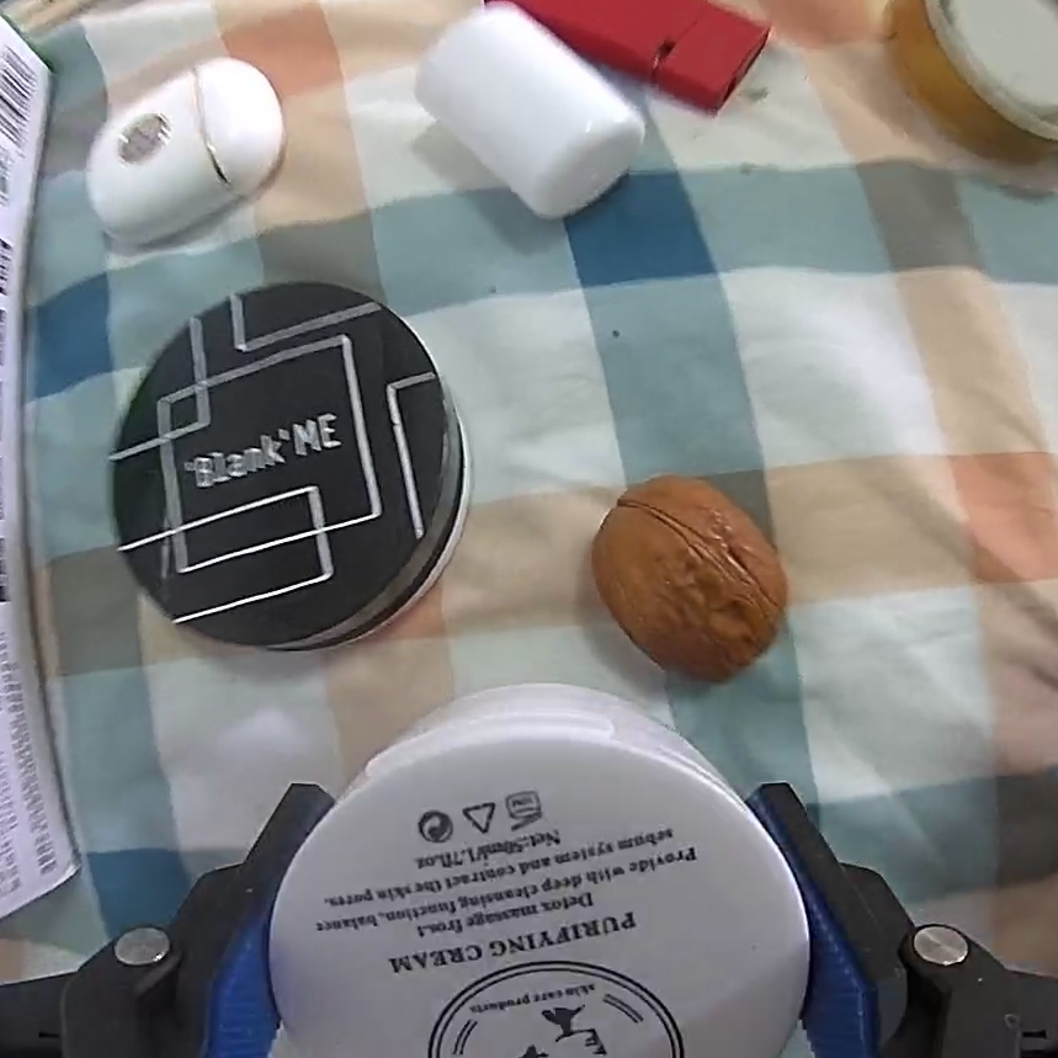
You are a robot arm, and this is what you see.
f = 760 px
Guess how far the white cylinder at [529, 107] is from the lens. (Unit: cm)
It's about 14.5 cm away.

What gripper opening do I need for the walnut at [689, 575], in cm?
4.3 cm, roughly.

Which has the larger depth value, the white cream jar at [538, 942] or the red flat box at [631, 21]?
It would be the red flat box.

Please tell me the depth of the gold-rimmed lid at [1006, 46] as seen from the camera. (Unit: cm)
The depth is 13.4 cm.

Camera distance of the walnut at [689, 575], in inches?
I'd say 5.8 in.

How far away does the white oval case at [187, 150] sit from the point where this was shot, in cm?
It's roughly 15.9 cm from the lens.

